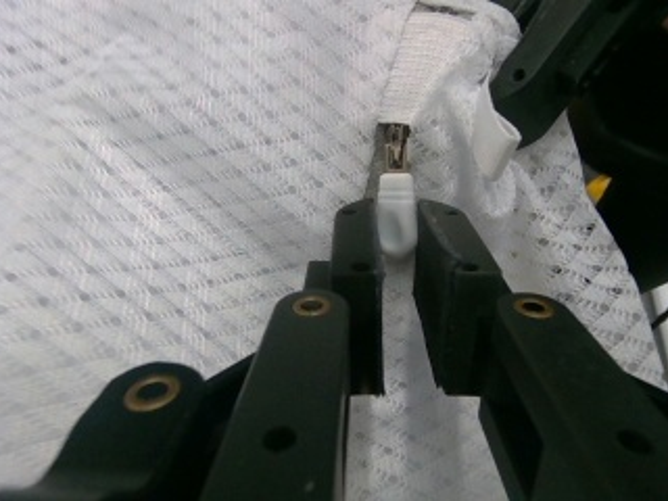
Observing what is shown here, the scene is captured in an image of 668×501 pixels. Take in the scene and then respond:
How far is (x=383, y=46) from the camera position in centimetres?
13.9

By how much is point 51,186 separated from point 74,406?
0.199ft

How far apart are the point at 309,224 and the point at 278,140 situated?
2.7cm

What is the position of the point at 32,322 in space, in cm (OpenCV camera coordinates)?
(-7.4, 1.8, 11.6)

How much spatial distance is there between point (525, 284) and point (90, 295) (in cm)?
12.7

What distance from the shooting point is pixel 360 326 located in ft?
0.273

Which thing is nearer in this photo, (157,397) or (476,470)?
(157,397)

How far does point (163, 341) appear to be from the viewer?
0.406ft

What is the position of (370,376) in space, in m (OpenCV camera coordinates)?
(0.007, 0.024, 0.084)

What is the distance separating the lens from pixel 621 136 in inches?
6.80

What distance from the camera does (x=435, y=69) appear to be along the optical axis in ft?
0.438

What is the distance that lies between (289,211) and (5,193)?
78mm

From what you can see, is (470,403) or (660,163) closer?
(470,403)

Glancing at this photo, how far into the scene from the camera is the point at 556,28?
0.109 m

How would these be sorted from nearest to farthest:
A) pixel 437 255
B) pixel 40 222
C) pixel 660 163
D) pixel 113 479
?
pixel 113 479
pixel 437 255
pixel 40 222
pixel 660 163

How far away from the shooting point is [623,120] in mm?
175

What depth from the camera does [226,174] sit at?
0.137 m

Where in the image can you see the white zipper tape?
[435,53]
